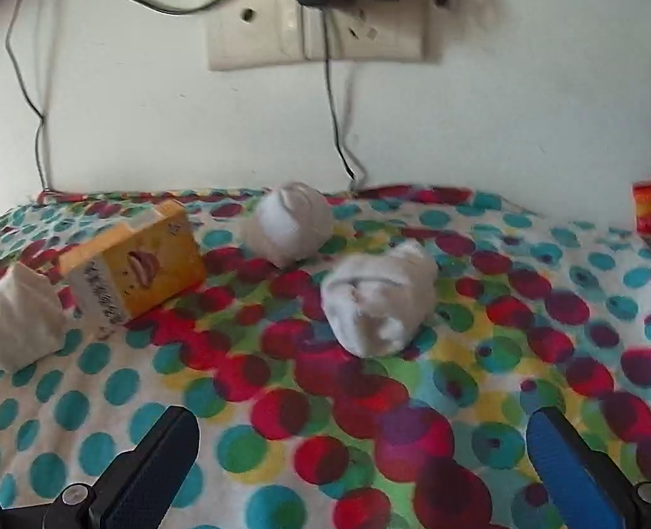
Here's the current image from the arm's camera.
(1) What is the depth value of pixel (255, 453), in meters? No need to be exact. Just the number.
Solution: 0.15
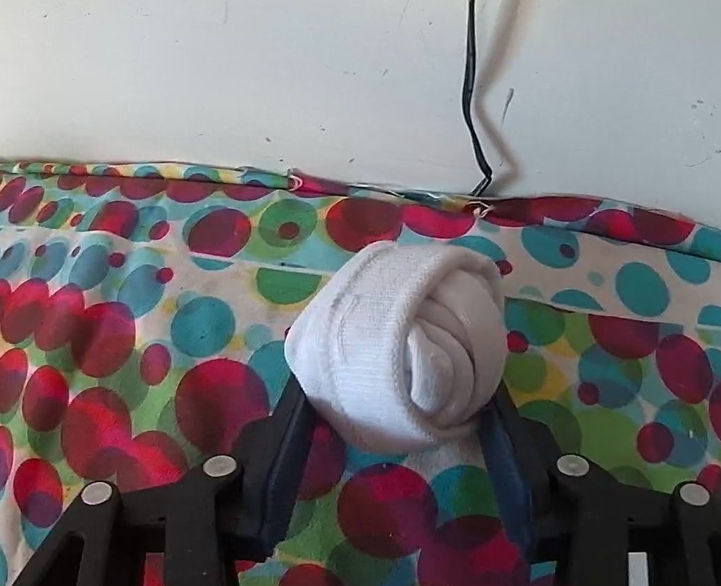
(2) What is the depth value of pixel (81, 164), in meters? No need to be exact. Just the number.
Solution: 0.20
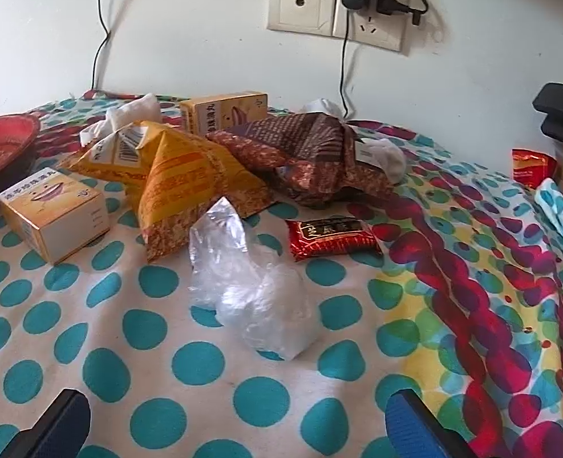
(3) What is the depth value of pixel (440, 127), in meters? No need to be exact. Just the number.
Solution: 0.43
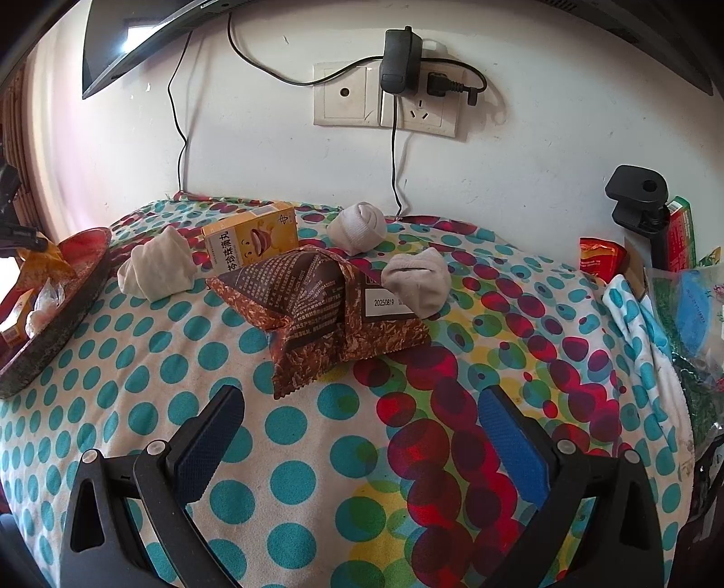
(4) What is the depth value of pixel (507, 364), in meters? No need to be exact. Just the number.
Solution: 0.17
